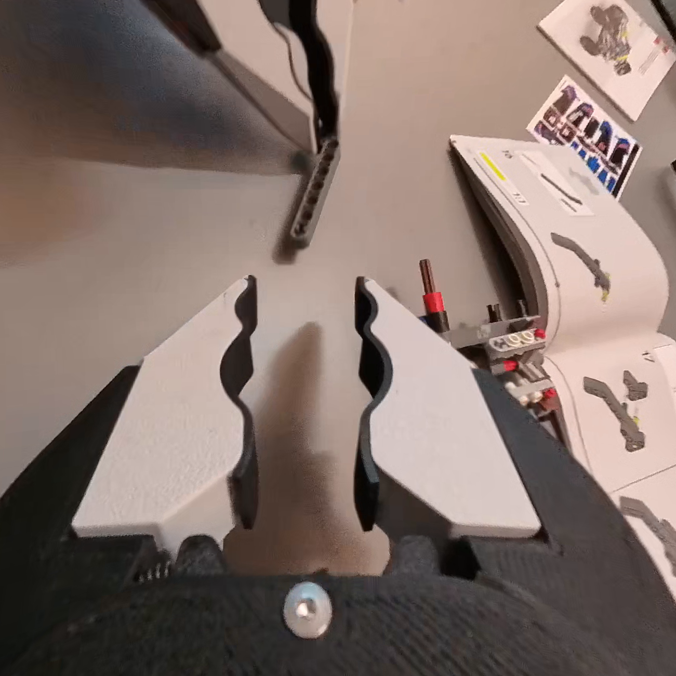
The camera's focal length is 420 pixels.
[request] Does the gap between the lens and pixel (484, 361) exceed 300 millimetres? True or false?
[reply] false
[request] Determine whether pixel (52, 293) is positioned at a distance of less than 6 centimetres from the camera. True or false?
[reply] false
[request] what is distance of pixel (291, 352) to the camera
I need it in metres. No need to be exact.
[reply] 0.17 metres
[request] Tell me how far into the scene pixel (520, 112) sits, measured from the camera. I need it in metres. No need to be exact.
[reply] 0.28 metres
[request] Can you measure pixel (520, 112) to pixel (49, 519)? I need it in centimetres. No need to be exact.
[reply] 32 centimetres
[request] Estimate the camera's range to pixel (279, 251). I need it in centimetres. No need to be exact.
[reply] 18 centimetres
